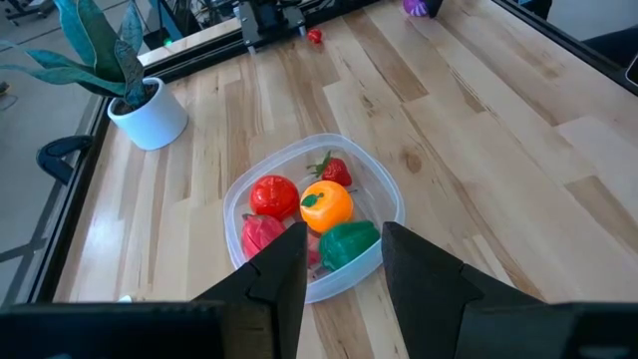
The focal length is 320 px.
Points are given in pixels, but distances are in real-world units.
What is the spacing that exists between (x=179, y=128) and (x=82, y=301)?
28.4 centimetres

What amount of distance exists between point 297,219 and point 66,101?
3.65 meters

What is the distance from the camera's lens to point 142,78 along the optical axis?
0.48m

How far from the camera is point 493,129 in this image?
372 mm

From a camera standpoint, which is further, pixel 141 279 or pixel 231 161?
pixel 231 161

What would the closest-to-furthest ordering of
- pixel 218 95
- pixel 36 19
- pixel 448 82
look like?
pixel 448 82 → pixel 218 95 → pixel 36 19

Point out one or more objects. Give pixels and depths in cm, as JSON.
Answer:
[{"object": "red tomato", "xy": [274, 194], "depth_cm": 33.7}, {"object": "strawberry", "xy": [335, 171], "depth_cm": 35.0}, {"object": "green pepper", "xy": [348, 242], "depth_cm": 28.2}]

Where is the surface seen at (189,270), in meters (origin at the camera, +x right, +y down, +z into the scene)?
(-0.150, 0.100, 0.365)

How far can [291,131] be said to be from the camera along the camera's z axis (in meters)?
0.47

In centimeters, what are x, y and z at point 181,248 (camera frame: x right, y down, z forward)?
(-16.8, 7.9, 38.7)

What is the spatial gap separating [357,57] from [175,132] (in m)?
0.32

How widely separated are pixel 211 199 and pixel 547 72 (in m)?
0.46

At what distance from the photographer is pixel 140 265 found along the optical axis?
38.9cm

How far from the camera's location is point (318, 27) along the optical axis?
63.3cm

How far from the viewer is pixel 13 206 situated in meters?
2.19

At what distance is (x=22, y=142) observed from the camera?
2.74 m

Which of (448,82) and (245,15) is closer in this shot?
(448,82)

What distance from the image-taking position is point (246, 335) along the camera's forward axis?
4.5cm
